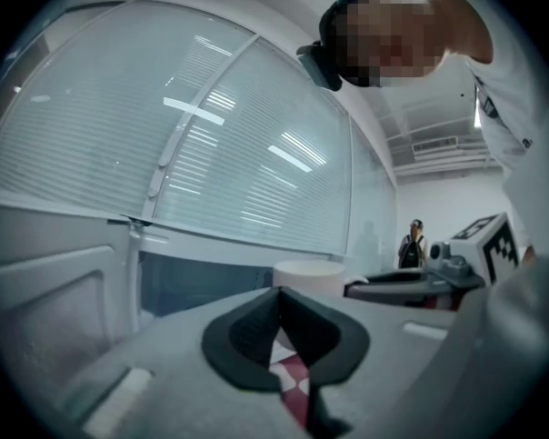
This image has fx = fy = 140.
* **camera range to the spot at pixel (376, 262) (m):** 1.63
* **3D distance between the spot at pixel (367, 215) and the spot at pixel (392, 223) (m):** 1.53
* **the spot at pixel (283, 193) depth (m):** 0.69
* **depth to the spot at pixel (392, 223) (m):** 2.23
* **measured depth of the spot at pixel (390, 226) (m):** 2.11
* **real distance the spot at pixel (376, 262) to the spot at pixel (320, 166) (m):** 1.66
